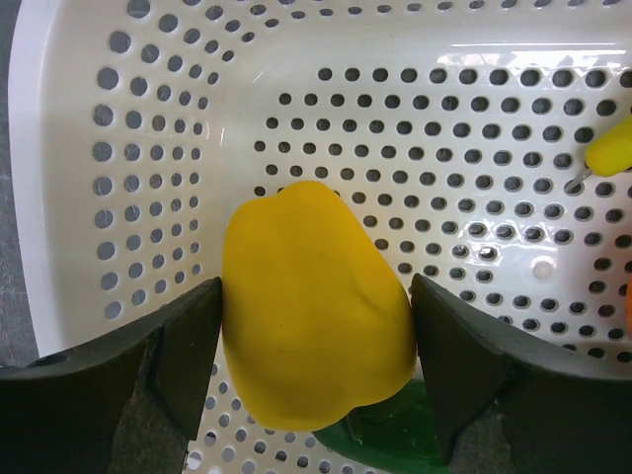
**Find the distance between pixel (517, 415) and the camera.**
about 69mm

**Kindly provide the distance between pixel (432, 248) and pixel (491, 370).**
about 103mm

**Locate a yellow bell pepper and estimate the distance from the camera (millimetres). Write can't see it for anything that's not in the picture.**
(311, 327), 134mm

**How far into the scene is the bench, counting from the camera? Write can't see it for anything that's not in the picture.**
can't see it

